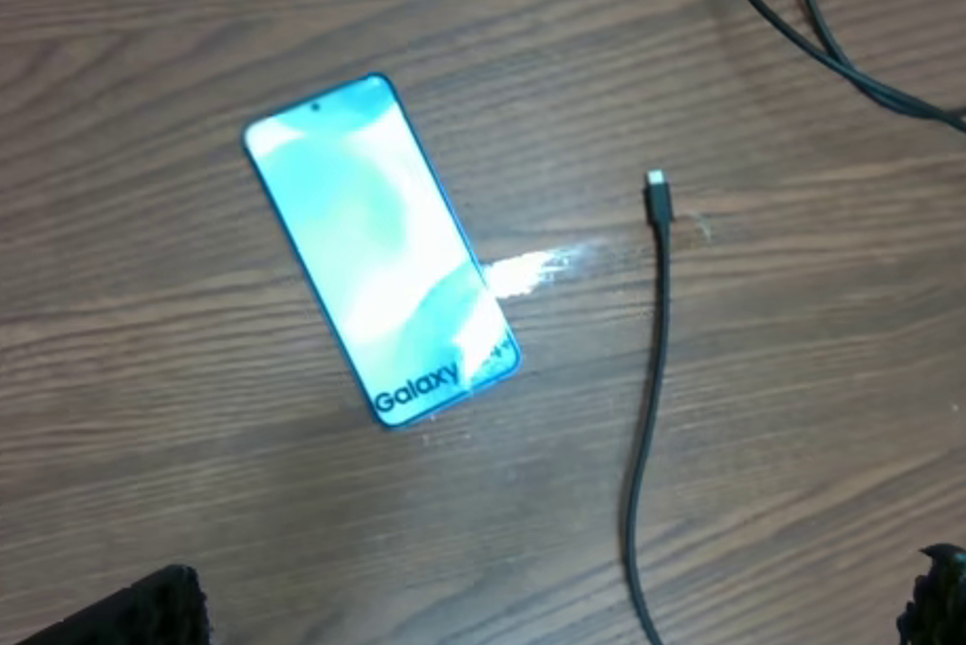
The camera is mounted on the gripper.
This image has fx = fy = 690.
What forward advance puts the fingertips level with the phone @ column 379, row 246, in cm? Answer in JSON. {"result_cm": 24.3}
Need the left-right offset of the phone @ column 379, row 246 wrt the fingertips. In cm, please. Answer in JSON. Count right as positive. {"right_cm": -7.5}
